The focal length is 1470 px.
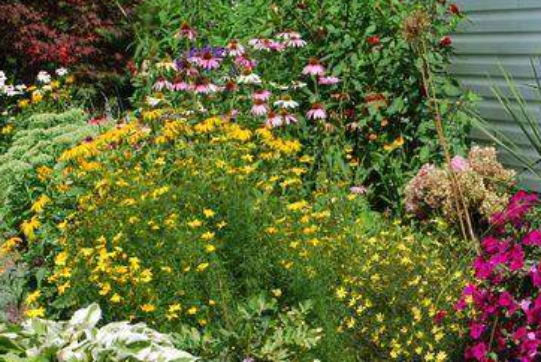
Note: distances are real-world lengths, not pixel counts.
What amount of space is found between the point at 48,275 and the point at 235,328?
4.34ft

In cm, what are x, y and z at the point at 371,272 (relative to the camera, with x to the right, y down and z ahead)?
(47, 43, 679)

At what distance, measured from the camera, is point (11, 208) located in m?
9.31

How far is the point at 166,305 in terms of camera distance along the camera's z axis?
6.53m

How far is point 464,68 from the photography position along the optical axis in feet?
31.3

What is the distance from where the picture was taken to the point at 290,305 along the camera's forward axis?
22.0 ft

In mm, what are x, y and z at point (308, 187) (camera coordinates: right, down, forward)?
(207, 37, 7958)

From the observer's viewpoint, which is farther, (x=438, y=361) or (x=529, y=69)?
(x=529, y=69)

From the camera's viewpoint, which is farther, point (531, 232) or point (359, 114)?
point (359, 114)

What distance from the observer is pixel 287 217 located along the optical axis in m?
6.90

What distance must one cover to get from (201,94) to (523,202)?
287cm

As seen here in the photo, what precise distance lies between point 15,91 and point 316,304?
20.4ft

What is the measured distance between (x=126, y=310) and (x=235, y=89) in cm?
240

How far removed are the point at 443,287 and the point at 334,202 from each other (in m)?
1.00

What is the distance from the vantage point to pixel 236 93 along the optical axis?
8.95 metres

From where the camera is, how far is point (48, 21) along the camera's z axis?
522 inches

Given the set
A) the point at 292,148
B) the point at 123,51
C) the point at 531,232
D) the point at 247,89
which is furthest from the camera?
the point at 123,51

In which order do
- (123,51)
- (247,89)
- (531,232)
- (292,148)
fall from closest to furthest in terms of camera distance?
(531,232) → (292,148) → (247,89) → (123,51)

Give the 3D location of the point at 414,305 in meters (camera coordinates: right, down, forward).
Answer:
(0.65, 0.56, 6.61)

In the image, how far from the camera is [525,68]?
28.8 ft

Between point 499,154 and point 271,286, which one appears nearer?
point 271,286

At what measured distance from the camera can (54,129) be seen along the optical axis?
984cm

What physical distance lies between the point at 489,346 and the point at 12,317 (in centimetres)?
320
